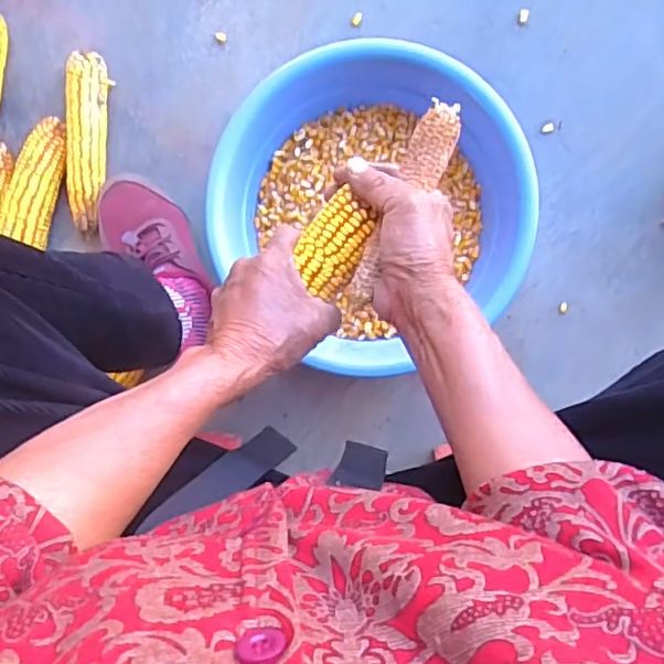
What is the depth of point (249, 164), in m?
0.575
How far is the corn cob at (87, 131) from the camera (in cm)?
67.5
